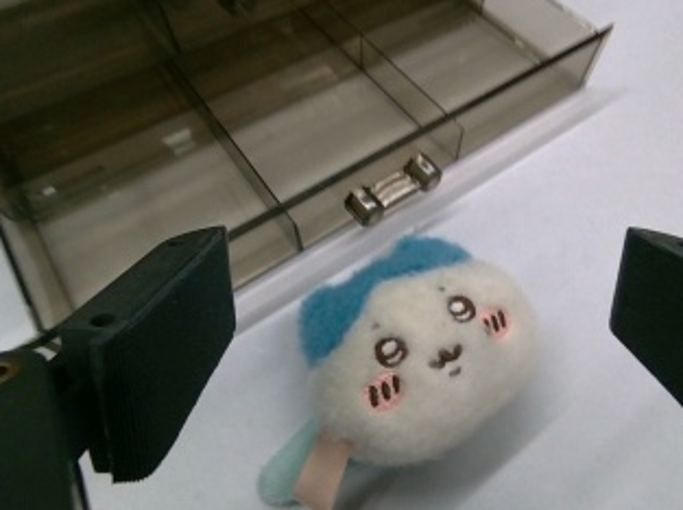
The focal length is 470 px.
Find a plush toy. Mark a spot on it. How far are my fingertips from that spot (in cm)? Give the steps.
Where the fingertips would meet: at (435, 275), depth ≈ 11.2 cm
Plush toy: at (420, 334), depth ≈ 11.4 cm
Ahead = object depth − fingertip depth = 11.4 − 11.2 = 0.2 cm
Right of the fingertips ≈ -0.4 cm
Down from the fingertips ≈ 1.4 cm
Straight-line distance = √(ahead² + right² + down²) = √(0.2² + (-0.4)² + 1.4²) = 1.5 cm
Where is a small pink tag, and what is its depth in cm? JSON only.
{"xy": [326, 460], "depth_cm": 11.4}
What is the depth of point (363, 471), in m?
0.130
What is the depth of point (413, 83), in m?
0.205
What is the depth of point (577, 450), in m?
0.133
